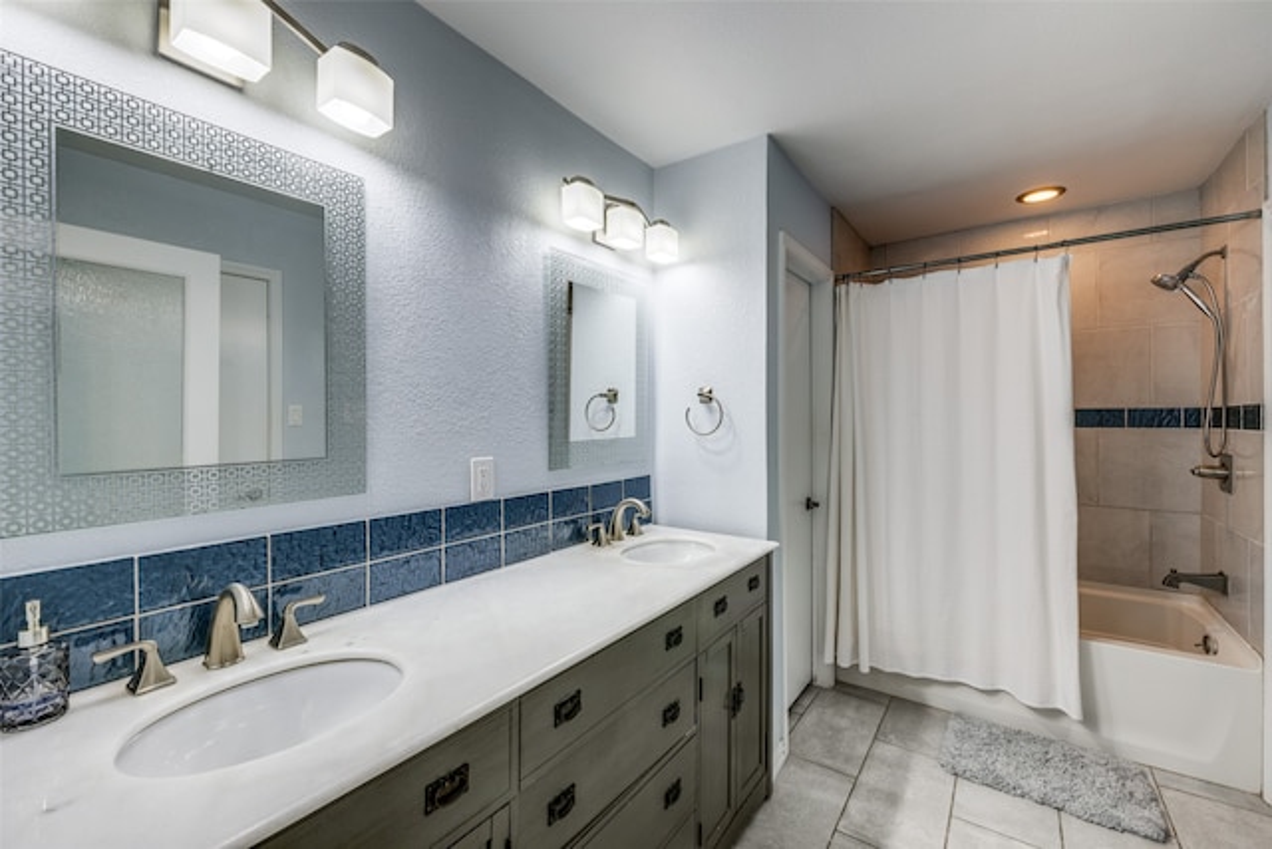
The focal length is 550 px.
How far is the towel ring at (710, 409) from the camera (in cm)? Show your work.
Edges: (703, 386), (703, 438)
True size ≈ 20.6 cm
Size in pixels = 438 - 386 = 52 px
Distance from the camera = focal length * true size / size in pixels = 550 * 20.6 / 52 = 217.9 cm
